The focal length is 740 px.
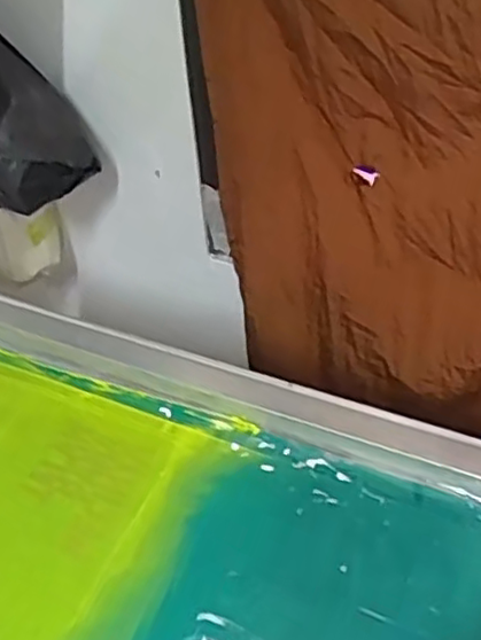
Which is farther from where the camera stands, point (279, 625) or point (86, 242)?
point (86, 242)

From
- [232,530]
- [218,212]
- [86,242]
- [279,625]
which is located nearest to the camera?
[279,625]

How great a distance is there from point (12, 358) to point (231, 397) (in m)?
0.23

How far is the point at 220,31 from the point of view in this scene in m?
0.68

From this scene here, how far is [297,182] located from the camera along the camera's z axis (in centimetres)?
76.9

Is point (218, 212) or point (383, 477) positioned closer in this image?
point (383, 477)

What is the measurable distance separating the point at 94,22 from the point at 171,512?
494 mm

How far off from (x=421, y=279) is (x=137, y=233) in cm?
39.3

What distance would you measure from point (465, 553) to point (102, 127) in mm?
593

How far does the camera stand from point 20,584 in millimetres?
559

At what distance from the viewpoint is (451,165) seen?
0.65m

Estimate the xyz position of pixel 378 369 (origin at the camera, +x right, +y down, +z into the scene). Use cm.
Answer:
(15.4, 5.5, 83.3)

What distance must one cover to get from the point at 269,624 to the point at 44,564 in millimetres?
174

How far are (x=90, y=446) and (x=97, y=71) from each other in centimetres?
41.0

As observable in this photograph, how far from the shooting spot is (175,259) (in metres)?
0.96

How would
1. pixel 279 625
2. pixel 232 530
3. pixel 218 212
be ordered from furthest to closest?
pixel 218 212
pixel 232 530
pixel 279 625

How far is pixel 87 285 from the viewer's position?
1067 millimetres

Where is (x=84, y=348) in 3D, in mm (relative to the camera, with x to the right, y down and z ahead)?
(-144, 26, 688)

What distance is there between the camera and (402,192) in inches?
27.70

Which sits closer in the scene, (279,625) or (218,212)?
(279,625)

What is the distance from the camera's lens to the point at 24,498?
60.9cm

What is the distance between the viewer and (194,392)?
657 mm

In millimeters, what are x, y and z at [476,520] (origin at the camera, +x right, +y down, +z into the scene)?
(176, 148, 562)
